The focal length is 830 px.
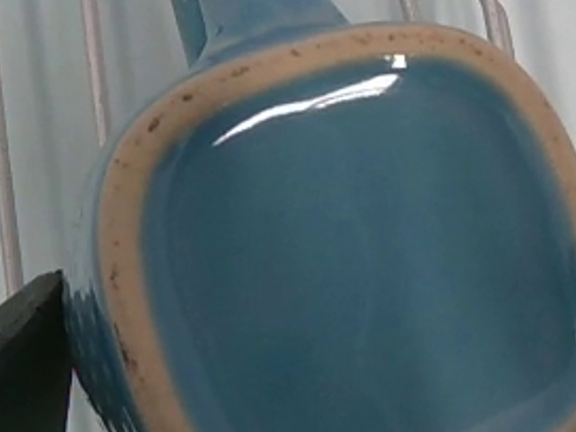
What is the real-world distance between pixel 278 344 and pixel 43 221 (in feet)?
0.50

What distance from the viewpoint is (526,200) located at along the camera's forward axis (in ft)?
0.29

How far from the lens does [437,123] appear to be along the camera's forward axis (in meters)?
0.09

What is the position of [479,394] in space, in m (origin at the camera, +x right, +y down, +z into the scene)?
(0.020, 0.019, 0.086)

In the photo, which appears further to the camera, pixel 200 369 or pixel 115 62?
pixel 115 62

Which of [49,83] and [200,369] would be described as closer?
[200,369]

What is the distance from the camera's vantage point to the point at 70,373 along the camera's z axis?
0.426ft

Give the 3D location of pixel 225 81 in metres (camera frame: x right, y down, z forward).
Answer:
(-0.006, -0.014, 0.086)

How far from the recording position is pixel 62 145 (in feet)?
0.74

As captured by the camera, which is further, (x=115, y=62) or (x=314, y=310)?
(x=115, y=62)

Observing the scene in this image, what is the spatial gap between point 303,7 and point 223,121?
0.03m

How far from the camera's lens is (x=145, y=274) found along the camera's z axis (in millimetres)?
83

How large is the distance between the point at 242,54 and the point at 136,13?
0.497 ft

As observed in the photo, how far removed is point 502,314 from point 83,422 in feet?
0.51

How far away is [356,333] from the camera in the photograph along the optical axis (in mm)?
86

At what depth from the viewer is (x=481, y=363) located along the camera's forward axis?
8.6 centimetres

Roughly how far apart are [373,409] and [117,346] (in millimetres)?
27

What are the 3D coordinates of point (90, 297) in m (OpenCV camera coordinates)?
(-0.021, 0.008, 0.087)

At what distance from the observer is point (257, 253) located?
0.281ft

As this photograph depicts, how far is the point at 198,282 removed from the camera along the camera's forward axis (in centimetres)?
8.4

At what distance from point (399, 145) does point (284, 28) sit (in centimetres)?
2.3
